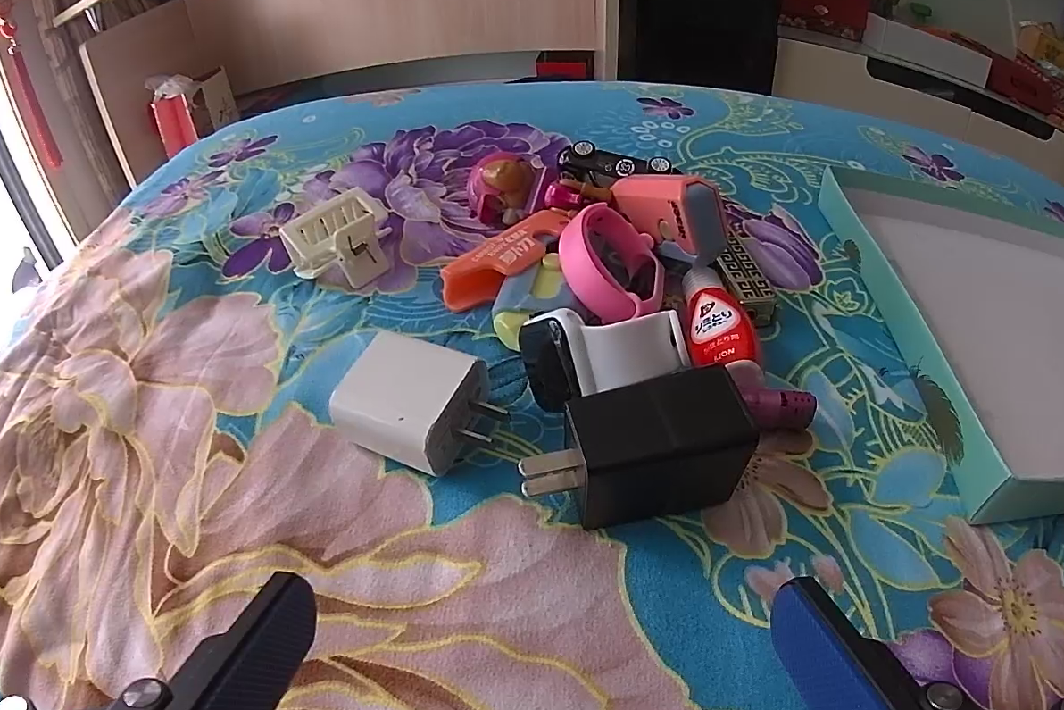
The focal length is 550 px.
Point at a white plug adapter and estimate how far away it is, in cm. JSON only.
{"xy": [407, 401], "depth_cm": 17.6}
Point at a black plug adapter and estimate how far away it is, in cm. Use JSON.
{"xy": [665, 446], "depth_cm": 14.5}
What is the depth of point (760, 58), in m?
1.045
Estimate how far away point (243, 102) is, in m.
1.255
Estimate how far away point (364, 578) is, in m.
0.161
